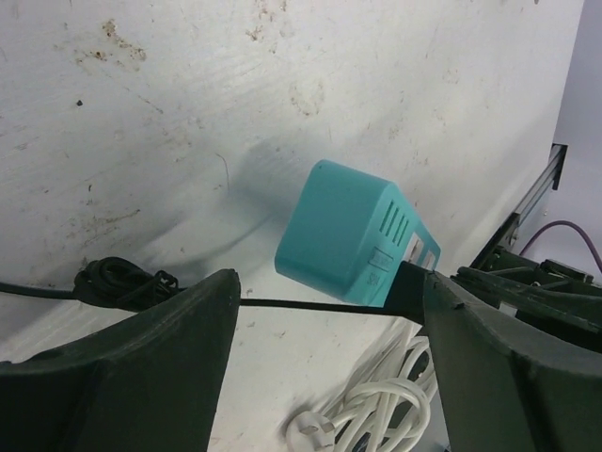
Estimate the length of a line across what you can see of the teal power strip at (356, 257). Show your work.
Actual size: about 4.7 cm
Opposite edges: (338, 299), (389, 182)
Apparent size = sqrt((389 - 338)^2 + (299 - 182)^2) = 128 px
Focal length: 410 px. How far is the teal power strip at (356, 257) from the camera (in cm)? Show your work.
Depth = focal length * actual size / apparent size = 410 * 4.7 / 128 = 15.1 cm
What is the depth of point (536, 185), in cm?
66.3
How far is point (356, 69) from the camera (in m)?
0.223
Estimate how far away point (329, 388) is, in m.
0.326
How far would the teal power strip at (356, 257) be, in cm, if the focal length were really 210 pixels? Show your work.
Depth = focal length * actual size / apparent size = 210 * 4.7 / 128 = 7.7 cm
